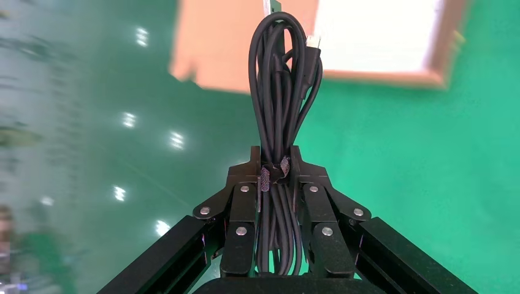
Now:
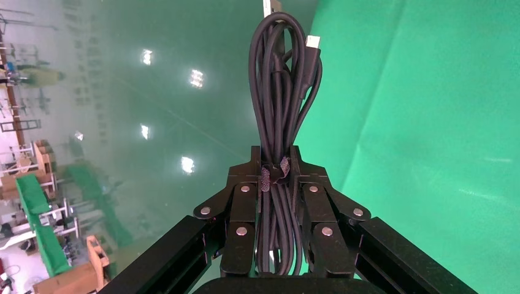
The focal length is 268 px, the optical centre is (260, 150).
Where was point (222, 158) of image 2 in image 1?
hidden
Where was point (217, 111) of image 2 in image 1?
[195, 177]
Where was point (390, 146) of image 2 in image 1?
hidden
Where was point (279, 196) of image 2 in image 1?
moved
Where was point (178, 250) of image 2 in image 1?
on the gripper
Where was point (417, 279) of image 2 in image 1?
on the gripper
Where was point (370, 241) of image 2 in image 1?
on the gripper
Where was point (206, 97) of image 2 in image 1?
[185, 163]
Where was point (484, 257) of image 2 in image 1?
out of view
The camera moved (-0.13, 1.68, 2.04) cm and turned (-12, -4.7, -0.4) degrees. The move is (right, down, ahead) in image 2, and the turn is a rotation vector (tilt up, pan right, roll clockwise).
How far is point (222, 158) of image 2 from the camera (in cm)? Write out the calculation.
In image 1: hidden, so can't triangulate
Depth by eye ≈ 53.9 cm
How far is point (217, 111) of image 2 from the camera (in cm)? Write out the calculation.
In image 1: (195, 177)
Lens distortion: small
Without the rotation = (195, 177) rotated by (12, 4.7, 0.4) degrees = (218, 120)
Parallax in y = 120 - 111 = 9 px, too small to triangulate
Depth by eye ≈ 51.7 cm
